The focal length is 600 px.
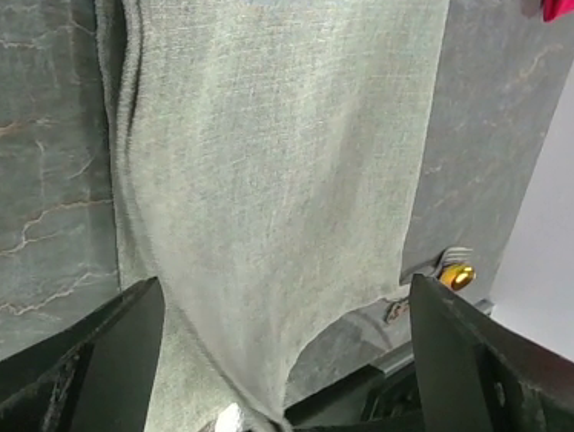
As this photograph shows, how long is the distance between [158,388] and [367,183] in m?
0.19

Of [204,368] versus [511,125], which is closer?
[204,368]

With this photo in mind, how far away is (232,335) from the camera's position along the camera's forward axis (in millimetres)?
323

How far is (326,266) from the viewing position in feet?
1.28

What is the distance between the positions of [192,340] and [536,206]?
26.15 inches

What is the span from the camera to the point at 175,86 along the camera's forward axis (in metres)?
0.23

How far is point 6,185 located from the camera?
19.0 centimetres

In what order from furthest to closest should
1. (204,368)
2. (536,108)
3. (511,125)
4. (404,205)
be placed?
(536,108) → (511,125) → (404,205) → (204,368)

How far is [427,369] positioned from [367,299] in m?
0.34

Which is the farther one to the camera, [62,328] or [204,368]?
[204,368]

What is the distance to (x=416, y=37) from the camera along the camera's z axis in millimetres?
375

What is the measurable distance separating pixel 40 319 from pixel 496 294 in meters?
0.77

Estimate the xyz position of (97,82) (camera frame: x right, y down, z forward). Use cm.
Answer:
(-6.4, -4.5, 20.4)

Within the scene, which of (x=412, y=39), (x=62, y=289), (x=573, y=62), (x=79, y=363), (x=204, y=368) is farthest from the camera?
(x=573, y=62)

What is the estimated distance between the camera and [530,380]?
8.4 cm

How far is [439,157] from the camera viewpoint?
0.50m

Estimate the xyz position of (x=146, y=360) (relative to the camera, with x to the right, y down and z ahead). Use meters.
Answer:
(-0.030, 0.031, 0.130)

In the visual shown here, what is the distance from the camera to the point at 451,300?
124 mm

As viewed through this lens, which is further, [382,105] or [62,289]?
[382,105]

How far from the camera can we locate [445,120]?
0.48 metres

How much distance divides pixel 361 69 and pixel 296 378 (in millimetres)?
214

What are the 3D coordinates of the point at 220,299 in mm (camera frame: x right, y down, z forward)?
(-33, 42, 303)

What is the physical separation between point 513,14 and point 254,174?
1.158 feet
